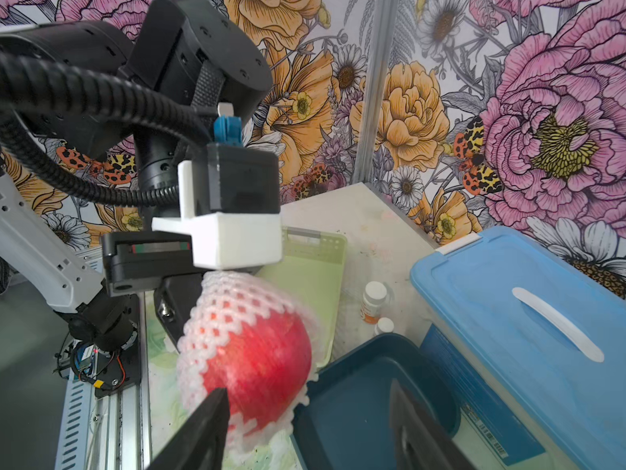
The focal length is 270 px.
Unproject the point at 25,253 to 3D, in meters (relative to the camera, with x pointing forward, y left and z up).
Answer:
(0.340, 0.373, -0.022)

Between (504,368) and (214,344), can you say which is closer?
(214,344)

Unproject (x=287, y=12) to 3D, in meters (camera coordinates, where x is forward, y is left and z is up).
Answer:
(0.607, 0.058, 0.455)

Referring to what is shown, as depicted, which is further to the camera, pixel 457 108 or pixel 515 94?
pixel 457 108

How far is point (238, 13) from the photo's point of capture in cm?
56.7

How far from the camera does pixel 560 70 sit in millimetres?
444

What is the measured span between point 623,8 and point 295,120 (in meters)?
0.60

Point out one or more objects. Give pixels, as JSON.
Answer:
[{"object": "foam net", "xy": [232, 313]}]

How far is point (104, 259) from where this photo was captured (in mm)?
146

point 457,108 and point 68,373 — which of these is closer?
point 68,373

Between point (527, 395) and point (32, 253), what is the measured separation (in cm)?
62.9

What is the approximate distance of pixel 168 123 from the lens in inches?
3.89

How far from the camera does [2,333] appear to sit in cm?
52.4

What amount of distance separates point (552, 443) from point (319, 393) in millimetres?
297

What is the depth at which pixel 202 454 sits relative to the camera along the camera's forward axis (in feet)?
0.22

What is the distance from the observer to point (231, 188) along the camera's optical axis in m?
0.11

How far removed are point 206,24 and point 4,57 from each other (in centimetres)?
13.4

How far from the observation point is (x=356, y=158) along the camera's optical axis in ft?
3.04
